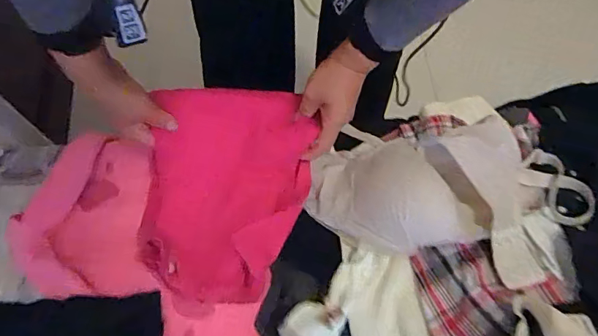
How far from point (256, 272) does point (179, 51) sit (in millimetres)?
450

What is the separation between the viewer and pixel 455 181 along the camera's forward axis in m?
0.55

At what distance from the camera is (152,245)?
1.702 ft

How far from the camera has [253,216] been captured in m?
0.56

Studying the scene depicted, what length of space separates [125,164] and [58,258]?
0.500 feet

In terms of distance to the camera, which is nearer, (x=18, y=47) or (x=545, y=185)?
(x=545, y=185)

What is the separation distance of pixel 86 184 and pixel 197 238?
7.70 inches

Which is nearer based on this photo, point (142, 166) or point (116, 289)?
point (116, 289)

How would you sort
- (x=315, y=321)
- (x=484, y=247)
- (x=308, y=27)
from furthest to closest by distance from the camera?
(x=308, y=27)
(x=484, y=247)
(x=315, y=321)

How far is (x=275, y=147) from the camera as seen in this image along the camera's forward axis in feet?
1.87

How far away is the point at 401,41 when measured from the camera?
447mm

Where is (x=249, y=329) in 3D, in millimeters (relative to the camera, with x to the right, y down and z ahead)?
(-59, 192, 555)

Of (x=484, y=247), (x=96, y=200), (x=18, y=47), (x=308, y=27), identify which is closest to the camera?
(x=484, y=247)

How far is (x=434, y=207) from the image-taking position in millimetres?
523

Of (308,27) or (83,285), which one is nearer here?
(83,285)

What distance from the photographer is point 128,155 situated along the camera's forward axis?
0.66 m

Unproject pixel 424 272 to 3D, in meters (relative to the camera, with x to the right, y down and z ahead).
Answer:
(0.144, 0.120, 0.535)

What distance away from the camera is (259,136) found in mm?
572

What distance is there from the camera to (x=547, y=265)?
0.53 m

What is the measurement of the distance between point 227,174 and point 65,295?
0.780ft

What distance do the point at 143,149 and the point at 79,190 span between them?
0.10 m

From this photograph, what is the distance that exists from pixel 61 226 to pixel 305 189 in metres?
0.31

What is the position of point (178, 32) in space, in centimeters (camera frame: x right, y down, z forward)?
(-20.7, -23.4, 80.5)
